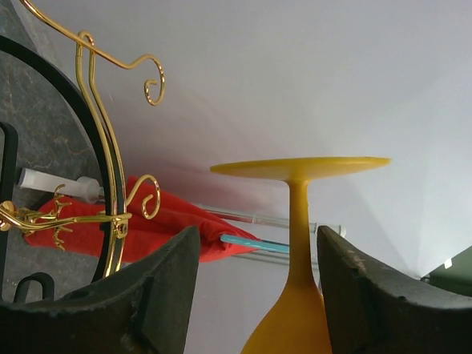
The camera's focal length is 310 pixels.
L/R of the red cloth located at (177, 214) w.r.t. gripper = Left.
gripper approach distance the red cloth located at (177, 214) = 0.219 metres.
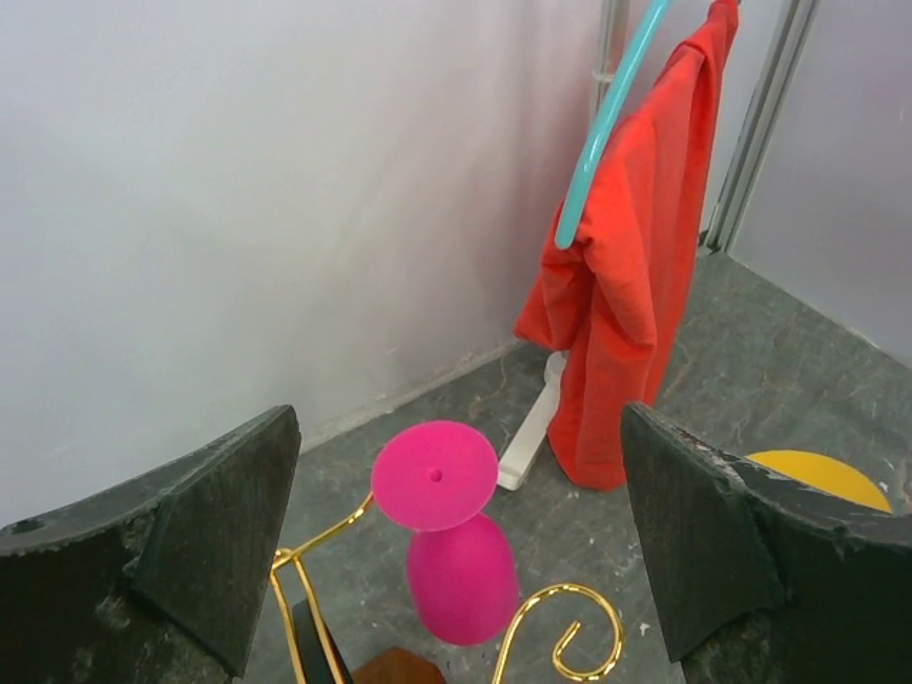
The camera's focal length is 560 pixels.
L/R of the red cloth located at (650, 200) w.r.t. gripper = Right.
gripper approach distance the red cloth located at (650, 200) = 0.244 metres.
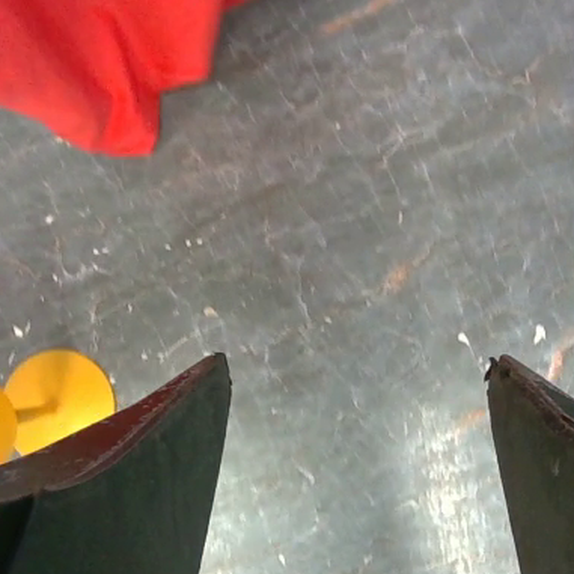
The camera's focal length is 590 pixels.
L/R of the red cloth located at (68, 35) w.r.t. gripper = Left.
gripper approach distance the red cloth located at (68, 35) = 0.195 metres.
